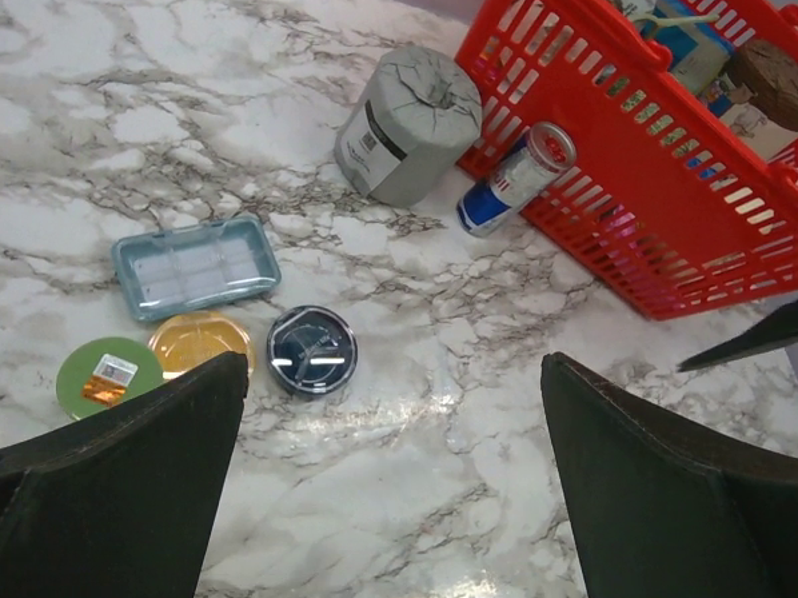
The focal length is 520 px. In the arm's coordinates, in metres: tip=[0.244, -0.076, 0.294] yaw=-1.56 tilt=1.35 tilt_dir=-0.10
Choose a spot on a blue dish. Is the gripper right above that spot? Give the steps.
Blue dish: pixel (184, 270)
Going straight down, the gripper lands at: (231, 470)
Gap right in the image ≈ -0.058 m
Gap up in the image ≈ 0.145 m
Image right, in the arm's axes = (cos(yaw), sin(yaw)) = (cos(-1.56), sin(-1.56)) = (0.011, -1.000)
Image up, in the arm's axes = (-sin(yaw), cos(yaw)) = (1.000, 0.011)
Move = gap right × image right + gap up × image up = -0.058 × (0.011, -1.000) + 0.145 × (1.000, 0.011) = (0.144, 0.060) m
New position = tip + move = (0.244, -0.076) + (0.144, 0.060) = (0.388, -0.016) m
Distance to move = √(0.144² + 0.060²) = 0.156 m
Lined up (within 0.02 m)? 0.156 ≥ 0.02, so no
